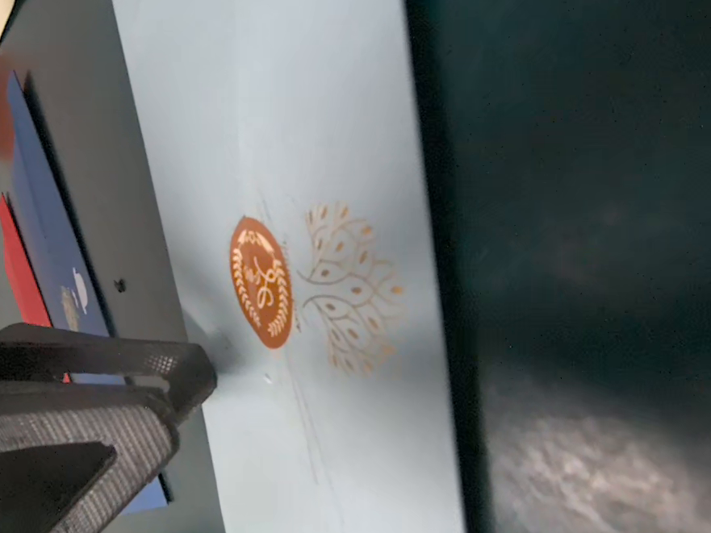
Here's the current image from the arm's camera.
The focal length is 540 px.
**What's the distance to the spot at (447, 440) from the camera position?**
9.9 centimetres.

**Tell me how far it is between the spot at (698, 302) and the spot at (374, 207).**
4.9 centimetres.

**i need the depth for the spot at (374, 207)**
10.1 centimetres.

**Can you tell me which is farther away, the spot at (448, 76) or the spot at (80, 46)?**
The spot at (80, 46).

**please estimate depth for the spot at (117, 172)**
19.1 centimetres.

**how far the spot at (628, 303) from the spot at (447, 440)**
3.9 centimetres.

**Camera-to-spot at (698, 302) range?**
6.9 centimetres.

